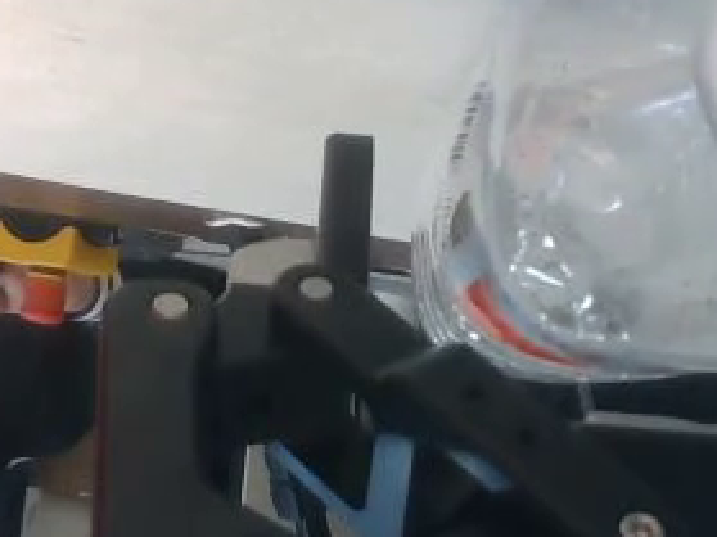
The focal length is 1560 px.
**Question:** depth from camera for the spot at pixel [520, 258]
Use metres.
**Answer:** Approximately 0.204 m.

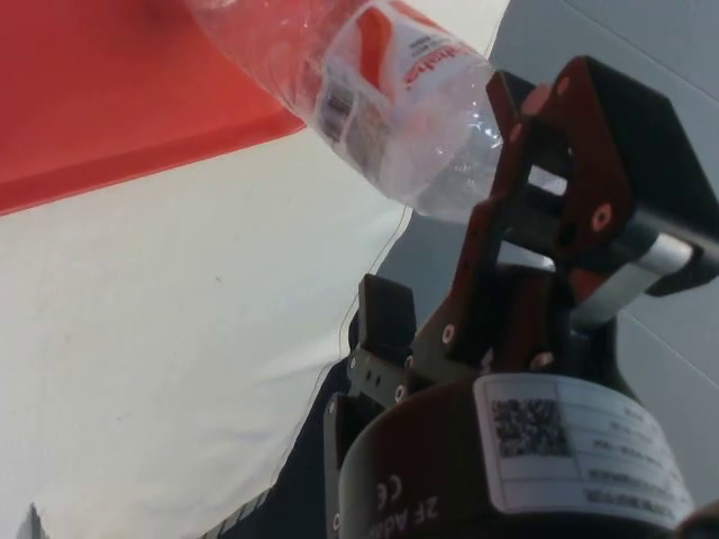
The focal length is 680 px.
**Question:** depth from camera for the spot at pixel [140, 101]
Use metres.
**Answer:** Approximately 0.372 m.

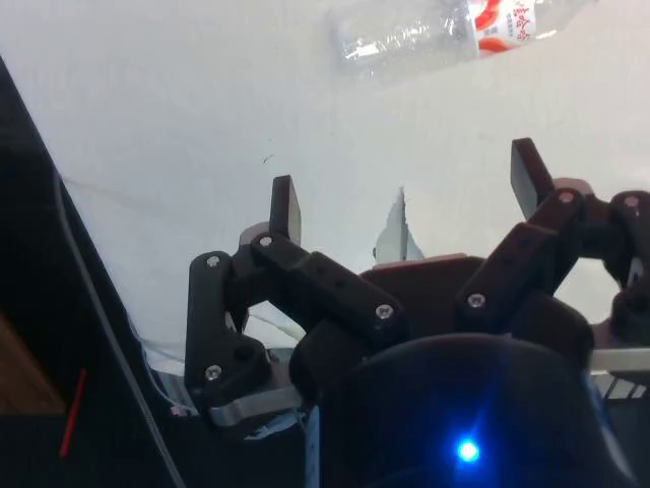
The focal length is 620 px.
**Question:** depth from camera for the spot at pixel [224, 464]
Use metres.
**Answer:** Approximately 1.107 m.

